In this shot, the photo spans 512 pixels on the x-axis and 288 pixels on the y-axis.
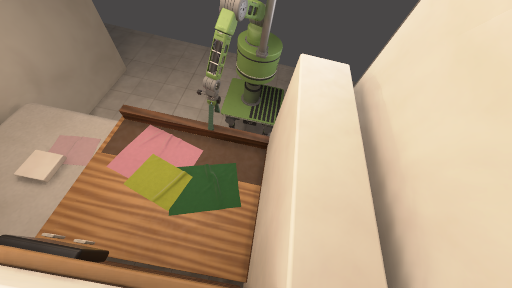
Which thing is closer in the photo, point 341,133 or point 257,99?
point 341,133

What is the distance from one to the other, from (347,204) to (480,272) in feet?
0.745

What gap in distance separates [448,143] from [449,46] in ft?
0.820

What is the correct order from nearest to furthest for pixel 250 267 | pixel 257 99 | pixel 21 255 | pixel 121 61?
pixel 21 255, pixel 250 267, pixel 257 99, pixel 121 61

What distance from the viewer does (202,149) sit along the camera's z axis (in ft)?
4.279

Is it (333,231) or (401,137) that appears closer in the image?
(333,231)

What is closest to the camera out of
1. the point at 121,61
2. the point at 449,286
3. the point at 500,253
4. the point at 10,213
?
the point at 500,253

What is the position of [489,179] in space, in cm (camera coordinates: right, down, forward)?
(41.8, 6.4, 33.6)

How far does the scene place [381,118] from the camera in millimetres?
656

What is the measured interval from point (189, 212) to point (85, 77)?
200.7cm

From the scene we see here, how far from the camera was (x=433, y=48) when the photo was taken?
509mm

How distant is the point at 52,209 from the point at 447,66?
73.60 inches

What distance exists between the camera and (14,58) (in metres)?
1.394

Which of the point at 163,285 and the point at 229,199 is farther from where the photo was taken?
the point at 229,199

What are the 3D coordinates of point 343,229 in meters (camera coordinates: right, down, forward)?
(0.206, 0.202, 0.442)

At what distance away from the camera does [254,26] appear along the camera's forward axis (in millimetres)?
1281

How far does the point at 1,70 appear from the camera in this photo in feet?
4.394

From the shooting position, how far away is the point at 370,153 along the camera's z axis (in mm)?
674

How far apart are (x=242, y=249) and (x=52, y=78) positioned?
2.193 m

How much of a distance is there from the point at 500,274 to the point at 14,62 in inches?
101.69

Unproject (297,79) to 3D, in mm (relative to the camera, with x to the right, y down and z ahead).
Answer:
(164, -255, 743)

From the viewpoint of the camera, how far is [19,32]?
139.1 cm

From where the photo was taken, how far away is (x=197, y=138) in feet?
4.407
